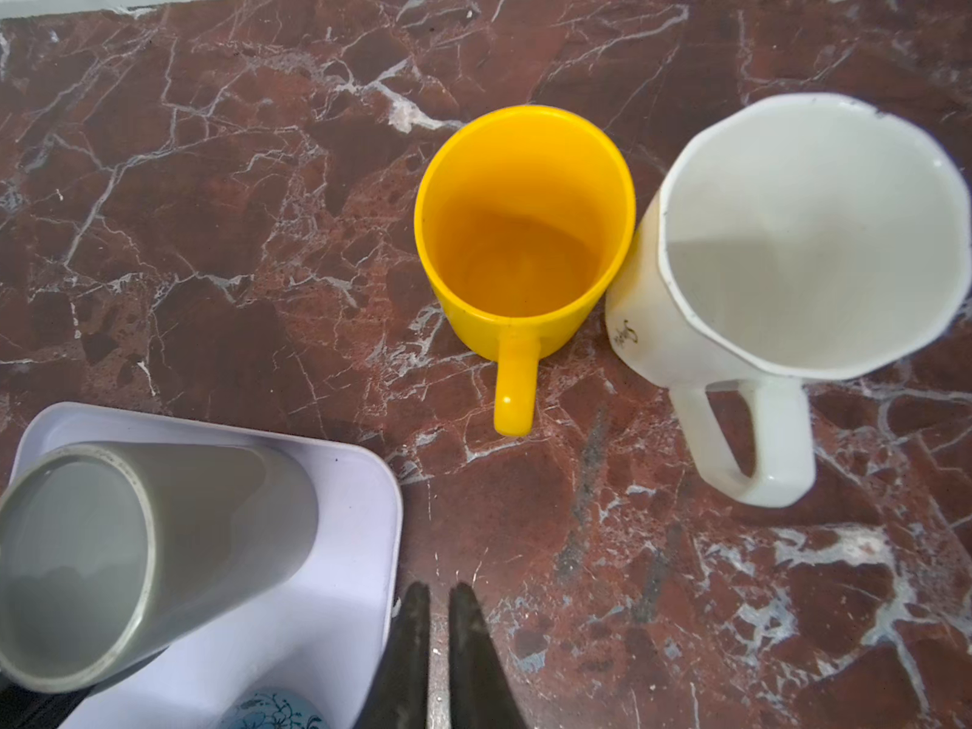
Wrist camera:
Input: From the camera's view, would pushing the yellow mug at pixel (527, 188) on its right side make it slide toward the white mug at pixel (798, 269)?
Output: No.
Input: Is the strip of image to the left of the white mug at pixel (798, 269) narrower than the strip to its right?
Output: No.
